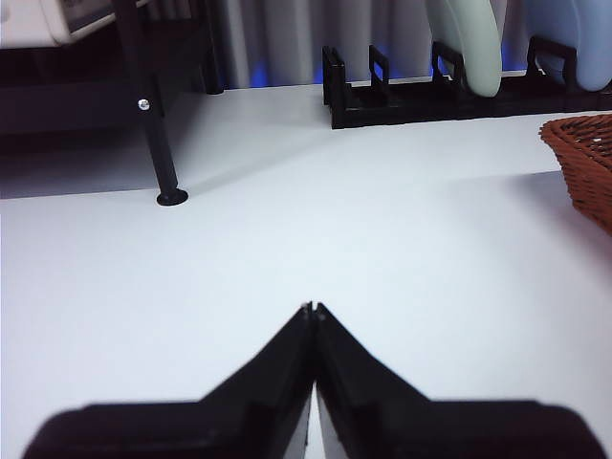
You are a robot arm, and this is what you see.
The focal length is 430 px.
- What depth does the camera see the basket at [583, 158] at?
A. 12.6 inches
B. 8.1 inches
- A
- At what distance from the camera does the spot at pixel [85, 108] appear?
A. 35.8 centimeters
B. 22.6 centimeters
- A
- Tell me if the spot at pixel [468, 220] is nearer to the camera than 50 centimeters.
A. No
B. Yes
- B
